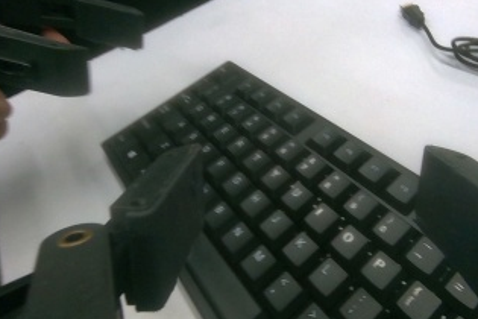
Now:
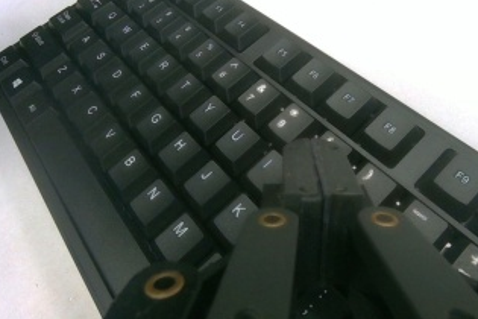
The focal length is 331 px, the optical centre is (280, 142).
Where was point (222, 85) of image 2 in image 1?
[284, 159]
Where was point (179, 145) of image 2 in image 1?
[255, 198]
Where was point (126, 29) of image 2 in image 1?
[210, 118]
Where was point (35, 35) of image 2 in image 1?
[143, 121]
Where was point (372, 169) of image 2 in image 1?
[393, 216]
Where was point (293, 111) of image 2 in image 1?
[336, 177]
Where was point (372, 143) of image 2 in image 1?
[392, 199]
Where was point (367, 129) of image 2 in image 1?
[389, 189]
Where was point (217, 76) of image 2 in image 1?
[280, 152]
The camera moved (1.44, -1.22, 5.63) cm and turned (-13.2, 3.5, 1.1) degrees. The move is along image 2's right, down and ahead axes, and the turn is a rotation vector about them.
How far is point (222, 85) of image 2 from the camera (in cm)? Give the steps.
Same point in image 1: (284, 159)
Lens distortion: small
Without the rotation = (284, 159) rotated by (13.2, -3.5, -1.1) degrees = (263, 82)
Shift in x = 263 - 222 = 41 px
Pixels from centre = 263 - 280 = -17 px
Depth = (focal length * move right - pixels from centre * move ahead) / shift = (331 * 1.44 - (-17) * 5.63) / 41 = (476.64 - (-95.71)) / 41 = 572.35 / 41 = 14.0 cm
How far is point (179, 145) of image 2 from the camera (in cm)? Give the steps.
Same point in image 1: (255, 198)
Lens distortion: small
Without the rotation = (255, 198) rotated by (13.2, -3.5, -1.1) degrees = (235, 122)
Shift in x = 235 - 179 = 56 px
Pixels from centre = 235 - 280 = -45 px
Depth = (focal length * move right - pixels from centre * move ahead) / shift = (331 * 1.44 - (-45) * 5.63) / 56 = (476.64 - (-253.35)) / 56 = 729.99 / 56 = 13.0 cm
